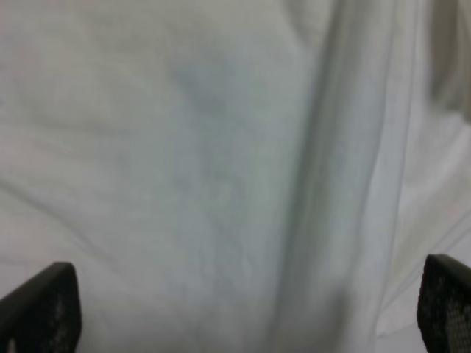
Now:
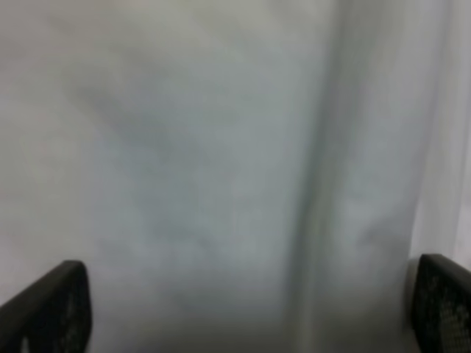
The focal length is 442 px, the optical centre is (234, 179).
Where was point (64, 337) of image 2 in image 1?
on the gripper
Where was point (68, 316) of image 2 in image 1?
on the gripper
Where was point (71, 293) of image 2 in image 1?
on the gripper
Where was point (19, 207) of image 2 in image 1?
[119, 143]
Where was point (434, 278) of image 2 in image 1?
on the gripper
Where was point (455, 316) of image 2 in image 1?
on the gripper
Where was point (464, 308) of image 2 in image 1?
on the gripper
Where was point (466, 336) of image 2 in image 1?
on the gripper
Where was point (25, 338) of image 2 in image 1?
on the gripper
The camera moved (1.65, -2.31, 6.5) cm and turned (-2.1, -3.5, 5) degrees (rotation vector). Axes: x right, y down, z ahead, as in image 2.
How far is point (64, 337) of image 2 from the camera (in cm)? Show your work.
Same point in image 1: it moves with the camera, so can't triangulate
Estimated depth ~ 10.5 cm
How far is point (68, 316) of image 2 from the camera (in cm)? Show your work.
Same point in image 1: it moves with the camera, so can't triangulate
Estimated depth ~ 10.7 cm
